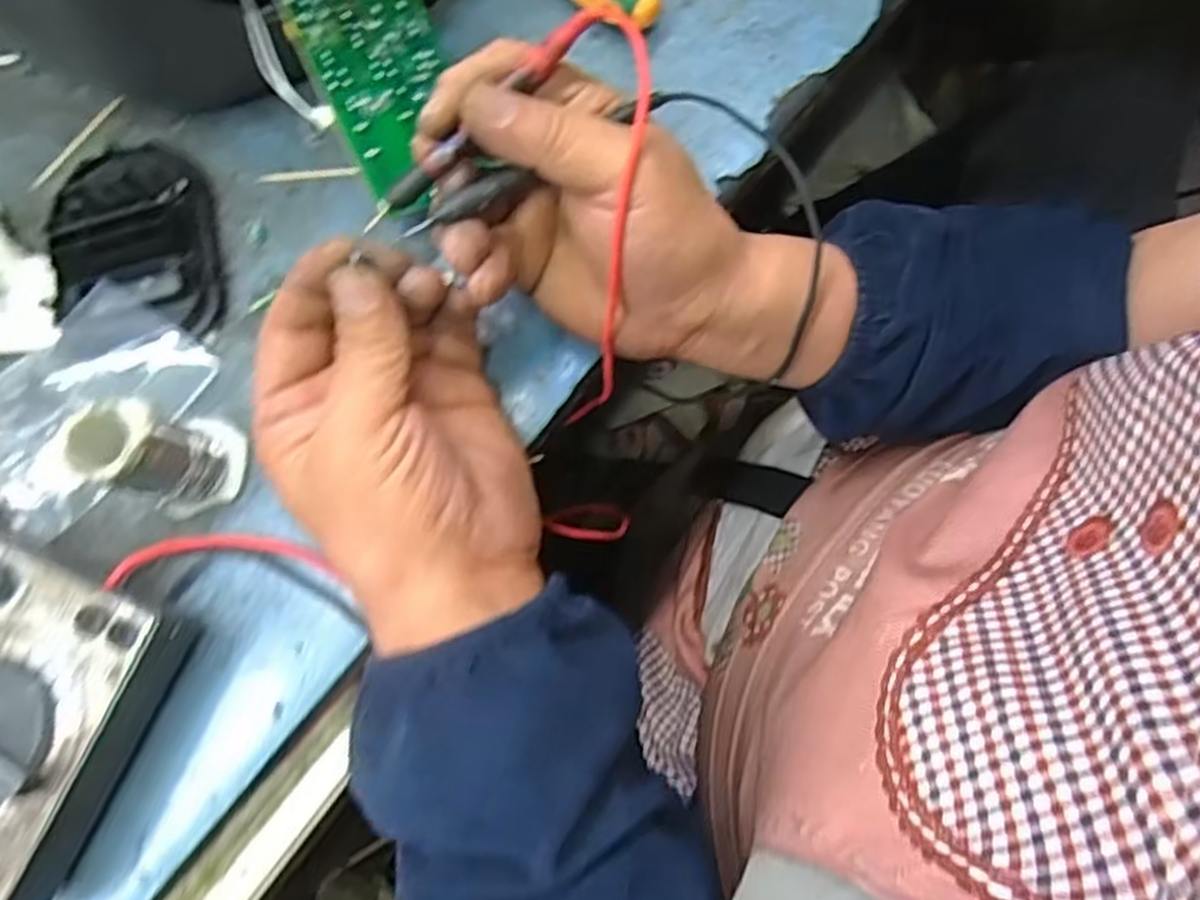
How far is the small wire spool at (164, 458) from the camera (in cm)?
31.1
